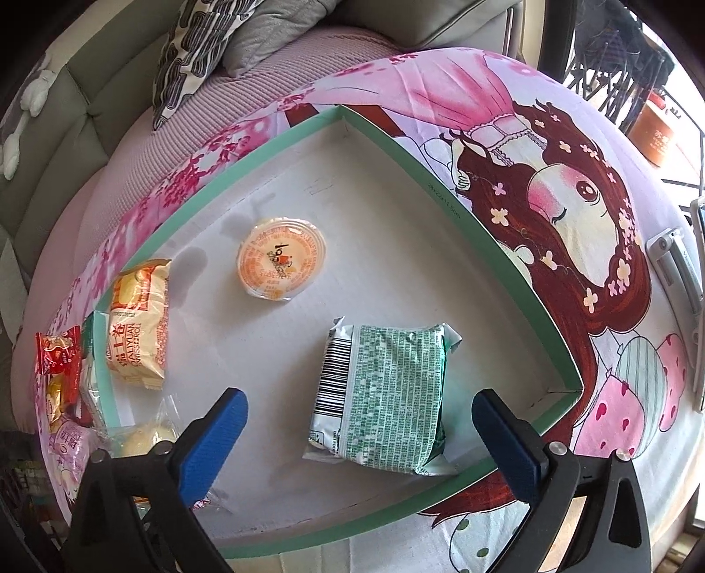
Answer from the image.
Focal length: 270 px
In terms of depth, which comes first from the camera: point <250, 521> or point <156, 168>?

point <250, 521>

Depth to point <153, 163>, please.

0.265m

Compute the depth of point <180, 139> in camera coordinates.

0.259m

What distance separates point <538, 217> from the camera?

0.133m

